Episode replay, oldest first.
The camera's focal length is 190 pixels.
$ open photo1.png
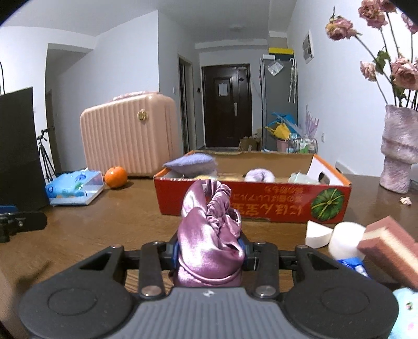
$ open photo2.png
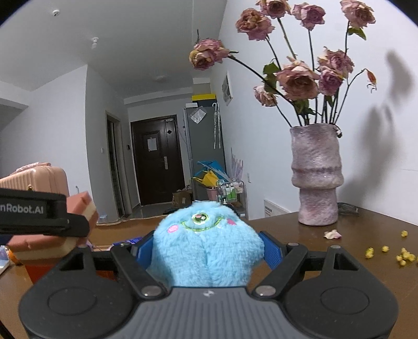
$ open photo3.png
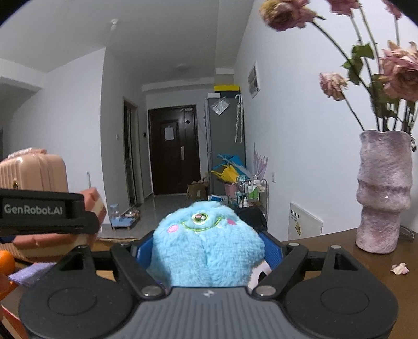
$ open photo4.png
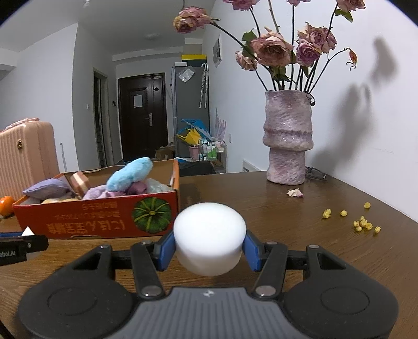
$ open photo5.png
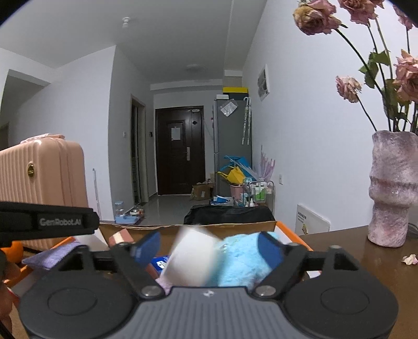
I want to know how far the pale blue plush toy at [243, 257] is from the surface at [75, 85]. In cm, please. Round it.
Roughly 333 centimeters.

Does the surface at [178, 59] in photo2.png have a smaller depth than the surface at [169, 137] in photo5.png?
Yes.

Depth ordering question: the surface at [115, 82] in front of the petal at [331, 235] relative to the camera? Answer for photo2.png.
No.

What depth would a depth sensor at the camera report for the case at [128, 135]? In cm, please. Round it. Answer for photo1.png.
Roughly 50 centimeters.

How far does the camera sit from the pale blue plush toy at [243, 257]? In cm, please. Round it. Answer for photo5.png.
Roughly 16 centimeters.

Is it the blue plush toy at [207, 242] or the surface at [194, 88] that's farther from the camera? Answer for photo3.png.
The surface at [194, 88].

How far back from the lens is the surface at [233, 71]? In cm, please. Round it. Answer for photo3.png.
Roughly 315 centimeters.

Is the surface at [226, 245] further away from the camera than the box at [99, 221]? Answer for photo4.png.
No.

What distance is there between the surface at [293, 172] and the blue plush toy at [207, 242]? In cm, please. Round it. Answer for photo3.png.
Roughly 128 centimeters.

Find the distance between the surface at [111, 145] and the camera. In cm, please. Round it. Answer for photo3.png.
Roughly 263 centimeters.

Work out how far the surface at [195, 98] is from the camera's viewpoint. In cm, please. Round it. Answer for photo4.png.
Roughly 278 centimeters.

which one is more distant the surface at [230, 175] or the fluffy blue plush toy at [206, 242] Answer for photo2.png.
The surface at [230, 175].

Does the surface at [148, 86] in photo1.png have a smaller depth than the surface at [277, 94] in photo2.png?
No.

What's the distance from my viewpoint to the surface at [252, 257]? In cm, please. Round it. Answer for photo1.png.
Roughly 10 centimeters.

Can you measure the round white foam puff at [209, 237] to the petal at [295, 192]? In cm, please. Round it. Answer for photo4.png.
Roughly 34 centimeters.

